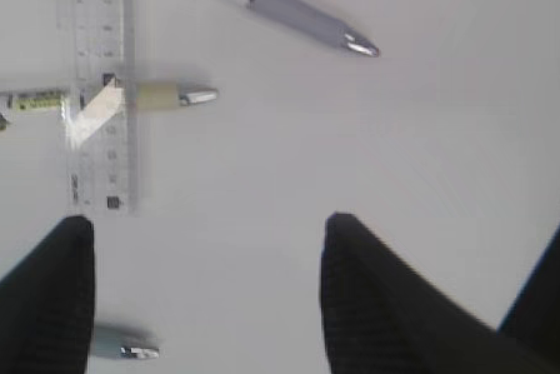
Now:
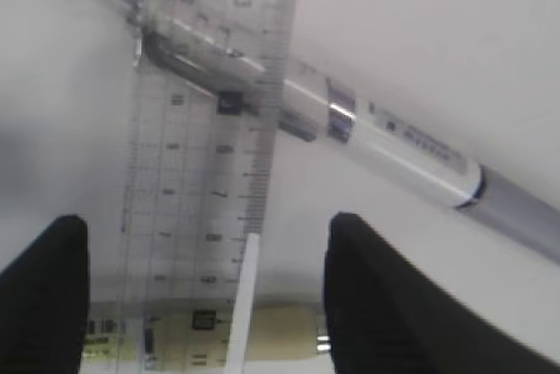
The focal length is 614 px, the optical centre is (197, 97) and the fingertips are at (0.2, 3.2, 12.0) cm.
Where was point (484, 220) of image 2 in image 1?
[264, 13]
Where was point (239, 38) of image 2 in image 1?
out of view
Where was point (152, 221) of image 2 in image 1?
[73, 20]
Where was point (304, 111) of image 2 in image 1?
out of view
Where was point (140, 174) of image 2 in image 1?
out of view
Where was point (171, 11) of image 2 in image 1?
out of view
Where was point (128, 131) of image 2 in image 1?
out of view
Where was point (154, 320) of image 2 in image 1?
[82, 81]
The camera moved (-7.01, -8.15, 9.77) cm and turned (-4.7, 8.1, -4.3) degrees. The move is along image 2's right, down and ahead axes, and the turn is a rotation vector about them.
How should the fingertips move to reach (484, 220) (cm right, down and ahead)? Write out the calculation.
Match in image 1: (264, 13)
Lens distortion: small
With the camera's turn undone = (264, 13) rotated by (4.7, -8.1, 4.3) degrees = (185, -36)
Disparity in x = 185 − 484 = -299 px
Pixels from centre = 185 − 197 = -12 px
Depth = (focal length × move right − pixels from centre × move ahead) ÷ disparity = (614 × (-7.01) − (-12) × 9.77) ÷ (-299) = (-4304.14 − (-117.24)) ÷ (-299) = -4186.9 ÷ (-299) = 14.0 cm
Right of the camera = (x − centre x) × depth ÷ focal length = (484 − 197) × 14.0 ÷ 614 = 6.5 cm
Down from the camera = (y − centre y) × depth ÷ focal length = (220 − 97) × 14.0 ÷ 614 = 2.8 cm
From the fingertips = (right, down, depth) − fingertips = (6.5, 2.8, 14.0) − (0.2, 3.2, 12.0) = (6.3, -0.4, 2.0) cm
Would closing now pinch that exact spot? no
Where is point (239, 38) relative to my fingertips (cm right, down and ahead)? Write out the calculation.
Match in image 1: out of view, so can't triangulate
Estimated depth ≈ 11.9 cm
Right of the camera = (x − centre x) × depth ÷ focal length = (239 − 197) × 11.9 ÷ 614 = 0.8 cm
Down from the camera = (y − centre y) × depth ÷ focal length = (38 − 97) × 11.9 ÷ 614 = -1.1 cm
From the fingertips = (right, down, depth) − fingertips = (0.8, -1.1, 11.9) − (0.2, 3.2, 12.0) = (0.6, -4.3, -0.1) cm
Would closing now pinch that exact spot? no
